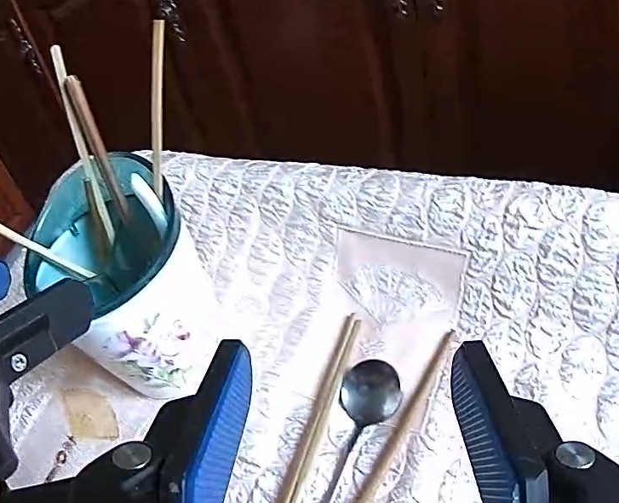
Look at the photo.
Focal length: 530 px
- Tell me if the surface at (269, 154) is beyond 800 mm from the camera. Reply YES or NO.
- YES
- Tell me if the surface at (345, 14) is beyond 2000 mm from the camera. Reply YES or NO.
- NO
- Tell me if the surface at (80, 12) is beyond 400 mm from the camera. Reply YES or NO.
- YES
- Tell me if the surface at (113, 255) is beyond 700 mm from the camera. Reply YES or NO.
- NO
